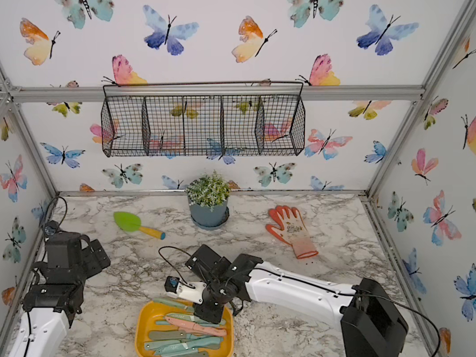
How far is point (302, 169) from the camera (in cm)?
120.0
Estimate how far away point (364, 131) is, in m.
1.059
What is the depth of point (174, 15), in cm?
83.1
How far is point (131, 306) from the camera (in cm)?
95.5
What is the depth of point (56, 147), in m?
1.126
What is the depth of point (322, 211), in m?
1.178
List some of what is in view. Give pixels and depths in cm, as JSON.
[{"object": "teal ceramic sheathed knife", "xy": [162, 349], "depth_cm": 85.8}, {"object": "red and pink glove", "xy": [291, 228], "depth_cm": 110.7}, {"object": "green toy garden trowel", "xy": [131, 222], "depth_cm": 115.3}, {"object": "potted green plant", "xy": [208, 194], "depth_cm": 101.3}]
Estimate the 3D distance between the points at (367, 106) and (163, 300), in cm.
83.3
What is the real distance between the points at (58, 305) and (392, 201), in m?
1.107
